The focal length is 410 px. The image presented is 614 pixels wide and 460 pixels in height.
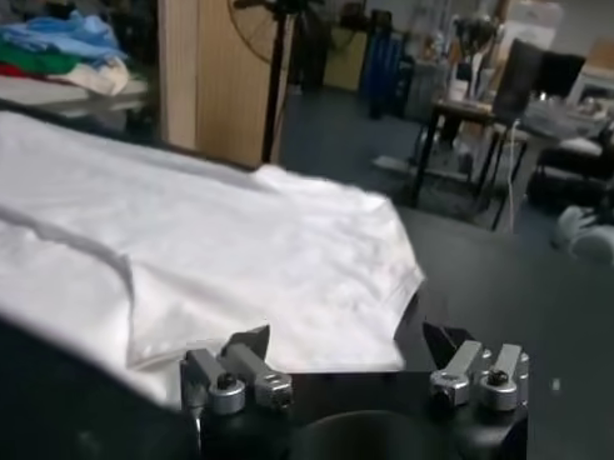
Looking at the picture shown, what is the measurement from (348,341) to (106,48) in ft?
3.60

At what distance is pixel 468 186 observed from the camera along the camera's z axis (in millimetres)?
3507

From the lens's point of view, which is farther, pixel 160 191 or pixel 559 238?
pixel 559 238

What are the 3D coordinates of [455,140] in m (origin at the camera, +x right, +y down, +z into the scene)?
(1.398, -0.838, 3.803)

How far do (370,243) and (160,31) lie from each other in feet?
2.99

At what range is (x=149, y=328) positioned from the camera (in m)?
0.29

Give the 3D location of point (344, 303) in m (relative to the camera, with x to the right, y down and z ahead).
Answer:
(0.032, 0.062, 0.345)

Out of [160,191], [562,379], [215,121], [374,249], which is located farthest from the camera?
[215,121]

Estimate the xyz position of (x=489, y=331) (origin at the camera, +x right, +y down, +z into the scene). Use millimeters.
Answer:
(156, 87, 342)

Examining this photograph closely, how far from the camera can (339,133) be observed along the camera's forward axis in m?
4.54

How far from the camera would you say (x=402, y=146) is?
448.5 centimetres

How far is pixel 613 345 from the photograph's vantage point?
1.134ft

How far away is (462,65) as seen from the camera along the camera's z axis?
3.82 metres

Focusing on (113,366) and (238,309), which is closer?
(113,366)

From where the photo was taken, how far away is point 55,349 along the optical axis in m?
0.27

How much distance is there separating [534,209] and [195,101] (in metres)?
2.82

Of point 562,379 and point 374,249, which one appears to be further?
point 374,249

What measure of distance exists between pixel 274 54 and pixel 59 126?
3.136ft

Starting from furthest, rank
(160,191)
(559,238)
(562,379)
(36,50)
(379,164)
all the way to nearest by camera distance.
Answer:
(379,164) → (559,238) → (36,50) → (160,191) → (562,379)

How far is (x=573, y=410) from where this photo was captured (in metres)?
0.28

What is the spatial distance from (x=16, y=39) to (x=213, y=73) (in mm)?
1087

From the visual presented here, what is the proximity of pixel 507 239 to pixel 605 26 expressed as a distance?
23.650 feet

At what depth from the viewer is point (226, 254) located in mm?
393
